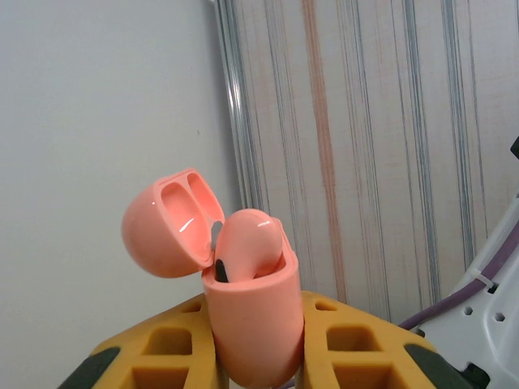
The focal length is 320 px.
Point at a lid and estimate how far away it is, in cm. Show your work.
Pixel: (168, 222)
Opposite edges: (155, 182), (191, 272)
Size in pixels = √((191 - 155)² + (272 - 182)²) = 97 px
Physical size ≈ 2.2 cm
Depth = focal length · physical size / size in pixels = 320 · 2.2 / 97 = 7.3 cm
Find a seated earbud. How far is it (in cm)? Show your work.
Pixel: (249, 243)
Opposite edges: (216, 245), (281, 245)
Size in pixels = 281 - 216 = 65 px
Physical size ≈ 1.5 cm
Depth = focal length · physical size / size in pixels = 320 · 1.5 / 65 = 7.4 cm
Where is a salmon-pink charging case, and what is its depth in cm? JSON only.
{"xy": [255, 314], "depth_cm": 6.0}
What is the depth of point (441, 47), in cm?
66.2
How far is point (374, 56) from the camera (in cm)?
73.6
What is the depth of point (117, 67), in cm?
68.6
